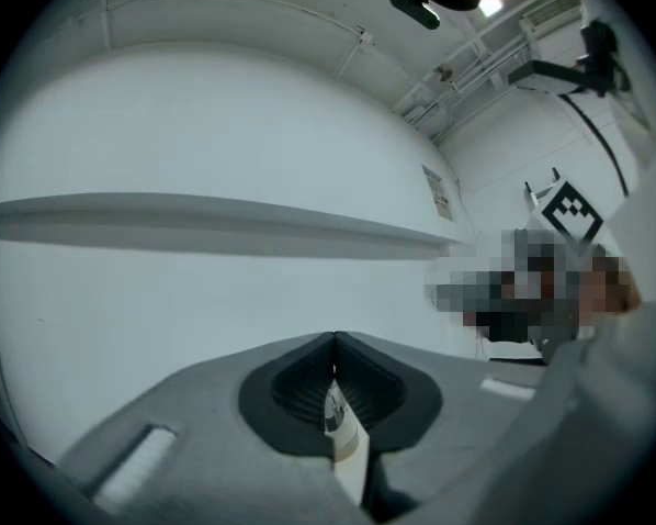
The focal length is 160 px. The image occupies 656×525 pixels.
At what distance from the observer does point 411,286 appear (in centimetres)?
105.5

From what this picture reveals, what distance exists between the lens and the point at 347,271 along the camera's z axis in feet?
2.706

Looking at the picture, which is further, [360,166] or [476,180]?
[476,180]

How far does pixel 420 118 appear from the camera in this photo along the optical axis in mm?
1404

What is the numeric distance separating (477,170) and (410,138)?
1.019 metres

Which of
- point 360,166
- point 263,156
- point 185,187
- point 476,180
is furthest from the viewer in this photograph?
point 476,180

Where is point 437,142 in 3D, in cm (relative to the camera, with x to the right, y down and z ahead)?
(152.7, -168.9, 173.0)

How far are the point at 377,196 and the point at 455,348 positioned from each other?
1.545 m

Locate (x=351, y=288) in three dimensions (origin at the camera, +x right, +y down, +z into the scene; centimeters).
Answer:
(11.7, 13.0, 81.6)

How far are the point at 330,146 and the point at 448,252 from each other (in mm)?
1472

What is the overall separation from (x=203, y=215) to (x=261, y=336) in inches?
20.36

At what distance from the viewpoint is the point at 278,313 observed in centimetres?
63.1

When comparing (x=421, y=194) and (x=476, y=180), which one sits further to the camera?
(x=476, y=180)

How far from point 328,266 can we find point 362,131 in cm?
94.9

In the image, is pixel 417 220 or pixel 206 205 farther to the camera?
pixel 417 220

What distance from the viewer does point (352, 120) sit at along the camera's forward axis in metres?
0.907

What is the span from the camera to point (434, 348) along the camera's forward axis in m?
1.070

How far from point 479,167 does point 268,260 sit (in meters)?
2.524

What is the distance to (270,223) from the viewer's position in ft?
2.253

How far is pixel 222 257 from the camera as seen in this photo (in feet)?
1.876

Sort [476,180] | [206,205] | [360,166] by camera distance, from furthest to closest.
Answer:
1. [476,180]
2. [360,166]
3. [206,205]

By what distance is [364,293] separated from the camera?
2.788ft

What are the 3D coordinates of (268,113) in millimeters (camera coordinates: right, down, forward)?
(-294, -707, 602)
